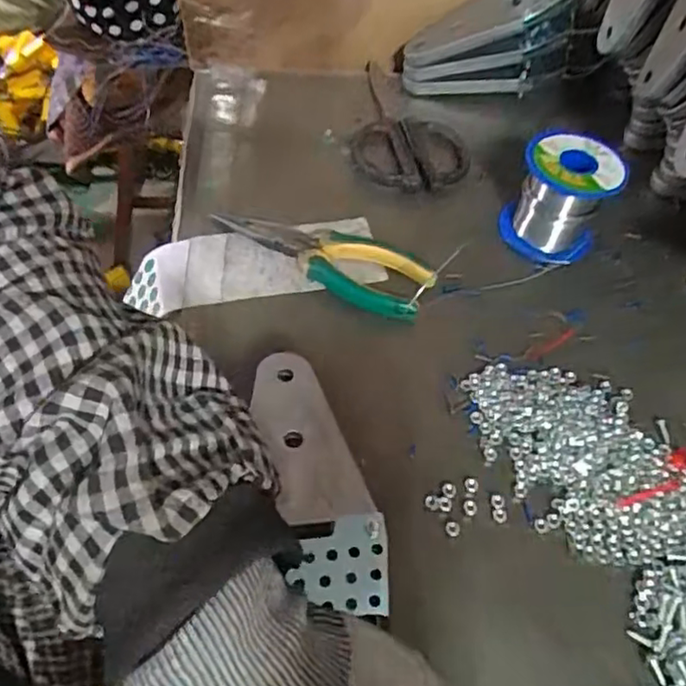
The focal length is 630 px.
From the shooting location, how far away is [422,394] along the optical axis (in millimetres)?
364

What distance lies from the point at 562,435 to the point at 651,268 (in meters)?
0.173

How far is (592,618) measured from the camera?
0.300 metres

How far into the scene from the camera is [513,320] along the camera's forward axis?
40.0cm

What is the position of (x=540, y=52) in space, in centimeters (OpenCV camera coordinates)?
(15.8, -23.3, 51.1)

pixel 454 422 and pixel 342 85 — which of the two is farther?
pixel 342 85

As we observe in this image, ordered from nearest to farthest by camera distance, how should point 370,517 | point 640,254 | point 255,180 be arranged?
point 370,517, point 640,254, point 255,180

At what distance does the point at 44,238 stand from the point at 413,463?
20.6 centimetres

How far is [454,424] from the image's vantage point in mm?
355

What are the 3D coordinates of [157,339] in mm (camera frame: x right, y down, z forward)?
(-72, -2, 245)

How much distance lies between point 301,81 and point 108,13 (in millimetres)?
663

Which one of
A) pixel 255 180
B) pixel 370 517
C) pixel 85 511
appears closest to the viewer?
pixel 85 511

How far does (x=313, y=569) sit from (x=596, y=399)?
0.653ft

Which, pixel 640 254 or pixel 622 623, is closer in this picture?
pixel 622 623

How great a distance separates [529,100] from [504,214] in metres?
0.146

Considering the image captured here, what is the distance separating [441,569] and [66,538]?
18.1 centimetres

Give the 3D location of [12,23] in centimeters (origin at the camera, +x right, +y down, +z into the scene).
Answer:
(-114.2, -110.3, 216.2)

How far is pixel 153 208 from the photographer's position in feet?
4.854

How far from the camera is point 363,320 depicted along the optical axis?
0.398m

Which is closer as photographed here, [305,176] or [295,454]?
[295,454]

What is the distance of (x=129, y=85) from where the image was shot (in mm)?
939

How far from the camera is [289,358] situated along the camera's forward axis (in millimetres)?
329

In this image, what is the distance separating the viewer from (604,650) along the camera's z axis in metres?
0.292
